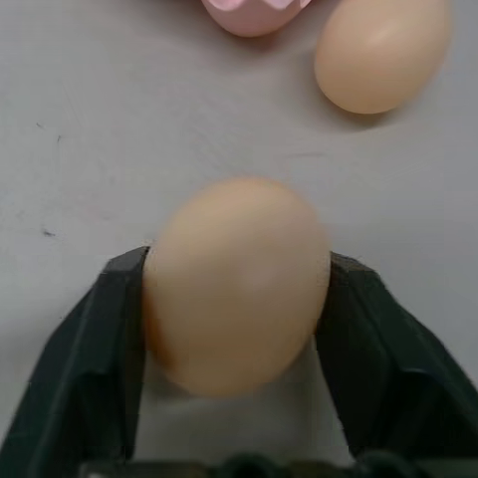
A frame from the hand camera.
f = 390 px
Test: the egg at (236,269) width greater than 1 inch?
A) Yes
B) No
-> A
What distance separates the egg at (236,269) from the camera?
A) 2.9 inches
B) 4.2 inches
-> A
